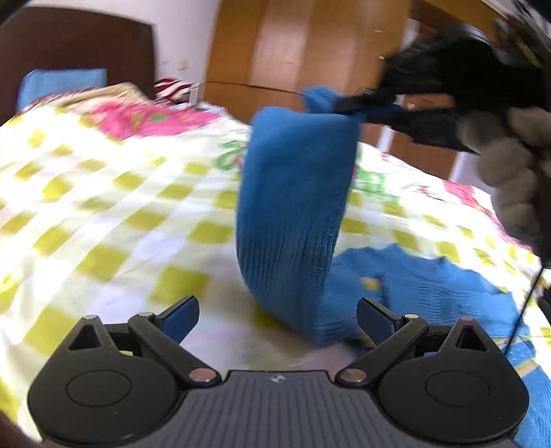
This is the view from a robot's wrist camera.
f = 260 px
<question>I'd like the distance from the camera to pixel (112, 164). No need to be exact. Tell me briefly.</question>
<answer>It's 459mm away.</answer>
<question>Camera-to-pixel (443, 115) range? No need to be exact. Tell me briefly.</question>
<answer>160mm, roughly.</answer>
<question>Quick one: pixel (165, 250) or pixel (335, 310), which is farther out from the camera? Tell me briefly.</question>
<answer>I'd go with pixel (165, 250).</answer>
